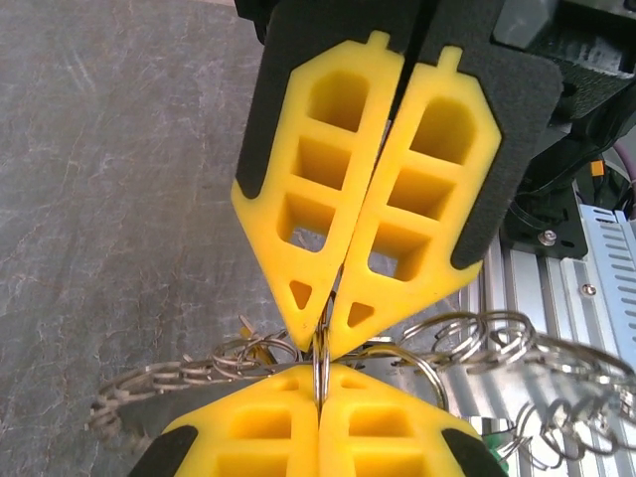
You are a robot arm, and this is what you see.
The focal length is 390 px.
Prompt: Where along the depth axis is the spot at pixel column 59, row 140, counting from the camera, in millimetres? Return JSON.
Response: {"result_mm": 380}

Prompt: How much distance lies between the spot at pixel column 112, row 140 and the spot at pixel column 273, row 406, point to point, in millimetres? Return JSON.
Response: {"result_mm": 389}

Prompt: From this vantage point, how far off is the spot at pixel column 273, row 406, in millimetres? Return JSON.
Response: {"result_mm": 72}

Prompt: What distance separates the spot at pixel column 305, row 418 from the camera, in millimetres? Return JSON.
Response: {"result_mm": 67}

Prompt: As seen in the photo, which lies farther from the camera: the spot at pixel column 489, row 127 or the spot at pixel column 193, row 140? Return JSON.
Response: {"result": "spot at pixel column 193, row 140"}

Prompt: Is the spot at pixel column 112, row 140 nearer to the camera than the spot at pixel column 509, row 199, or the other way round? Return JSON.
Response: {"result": "spot at pixel column 509, row 199"}

